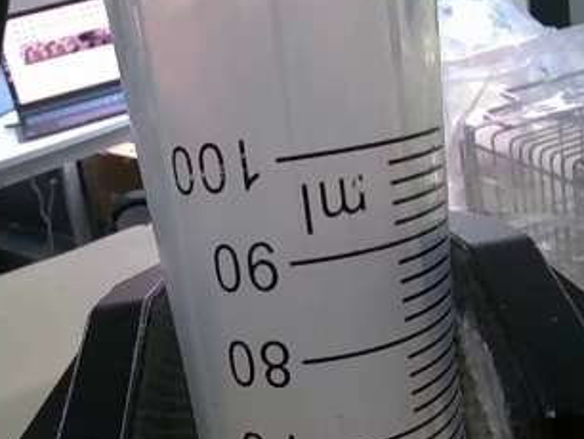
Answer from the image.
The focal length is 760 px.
<question>Camera-to-point (x=289, y=403) range? Report lengths in inches.</question>
<answer>3.0 inches</answer>
<question>Camera-to-point (x=539, y=39) range? Report lengths in inches.</question>
<answer>19.5 inches</answer>
<question>Camera-to-point (x=415, y=48) range? Report lengths in inches.</question>
<answer>2.9 inches</answer>
<question>Camera-to-point (x=312, y=41) range? Report lengths in inches.</question>
<answer>2.7 inches</answer>
<question>Camera-to-point (x=350, y=428) range? Report lengths in inches.</question>
<answer>3.0 inches</answer>
<question>Camera-to-point (x=367, y=407) range? Report lengths in inches.</question>
<answer>3.0 inches</answer>
<question>camera to point (x=451, y=329) distance pls
Report lengths in inches.</question>
<answer>3.2 inches</answer>
<question>dist point (x=539, y=39) to point (x=289, y=403)? Report lengths in inches.</question>
<answer>18.5 inches</answer>
